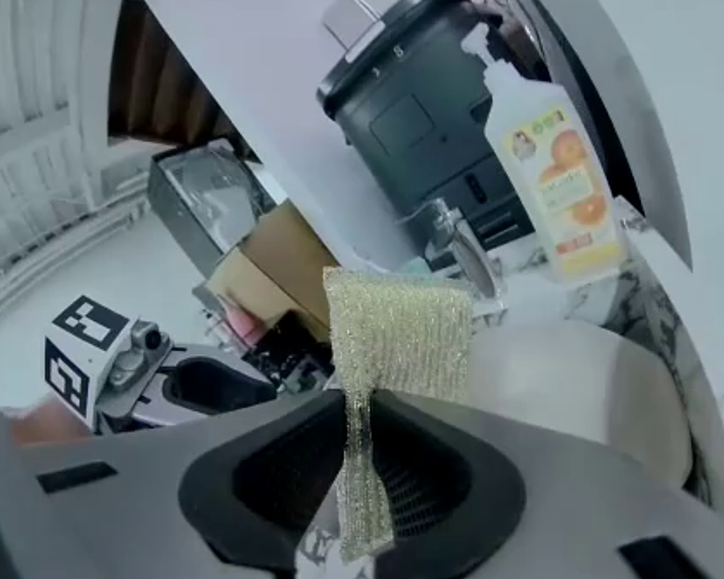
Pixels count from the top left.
Please report the distance between the lens and pixel (484,113). Use inches.
20.4 inches.
I need to know which is nearer the camera, pixel (403,30) or pixel (562,208).
Pixel (562,208).
Which is farther away in this picture, pixel (147,334) or pixel (370,420)?
Pixel (147,334).
Estimate how far from the lens pixel (180,114) is. Use inches.
66.4 inches.
Let me know the depth of pixel (443,341). Use inches.
4.5 inches.
If I drew a straight line from pixel (180,114) to pixel (484,113), how long would it be? Use inches.
96.1 inches.
